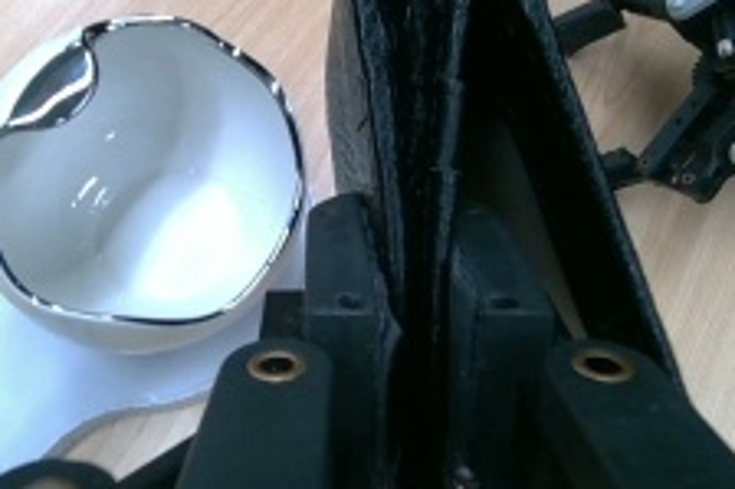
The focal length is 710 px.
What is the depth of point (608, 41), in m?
0.42
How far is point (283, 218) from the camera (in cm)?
31.4
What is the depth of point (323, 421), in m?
0.06
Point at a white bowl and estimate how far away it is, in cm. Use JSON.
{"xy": [132, 175], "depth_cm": 34.9}
